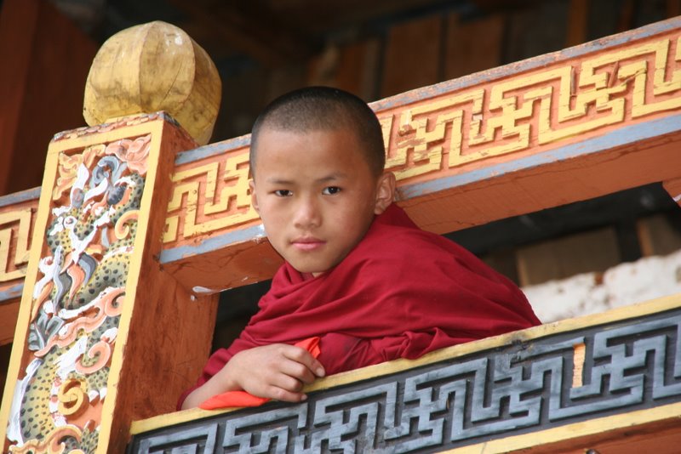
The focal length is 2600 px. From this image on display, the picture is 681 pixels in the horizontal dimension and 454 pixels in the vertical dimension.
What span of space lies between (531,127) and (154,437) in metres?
0.96

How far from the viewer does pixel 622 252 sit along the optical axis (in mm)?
10203

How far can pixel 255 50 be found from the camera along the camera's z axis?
503 inches

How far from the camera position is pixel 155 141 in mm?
5738

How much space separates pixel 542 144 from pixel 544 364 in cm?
76

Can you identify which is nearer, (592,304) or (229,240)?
(229,240)

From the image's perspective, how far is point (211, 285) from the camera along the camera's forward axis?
225 inches

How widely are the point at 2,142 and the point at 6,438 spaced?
450cm

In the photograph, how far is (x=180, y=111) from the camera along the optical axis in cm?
591

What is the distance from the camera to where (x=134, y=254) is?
550 cm

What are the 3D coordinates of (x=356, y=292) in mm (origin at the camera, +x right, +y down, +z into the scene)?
(30, 125, 4902)

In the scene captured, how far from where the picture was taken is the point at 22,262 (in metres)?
5.92

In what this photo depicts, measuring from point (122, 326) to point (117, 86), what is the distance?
0.79m

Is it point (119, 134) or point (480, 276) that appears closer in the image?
point (480, 276)

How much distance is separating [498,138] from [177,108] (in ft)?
3.31

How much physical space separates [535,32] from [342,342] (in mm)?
7251

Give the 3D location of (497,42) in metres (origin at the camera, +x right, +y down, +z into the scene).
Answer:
(0.72, -0.84, 11.90)

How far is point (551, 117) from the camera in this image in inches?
200

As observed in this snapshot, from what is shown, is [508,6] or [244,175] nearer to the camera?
[244,175]

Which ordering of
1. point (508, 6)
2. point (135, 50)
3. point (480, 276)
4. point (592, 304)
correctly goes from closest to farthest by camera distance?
1. point (480, 276)
2. point (135, 50)
3. point (592, 304)
4. point (508, 6)

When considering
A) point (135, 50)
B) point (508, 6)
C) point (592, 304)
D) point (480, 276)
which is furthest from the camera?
point (508, 6)

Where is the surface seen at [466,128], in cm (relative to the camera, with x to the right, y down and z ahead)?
(25, -20, 524)

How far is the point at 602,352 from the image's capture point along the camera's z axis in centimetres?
428
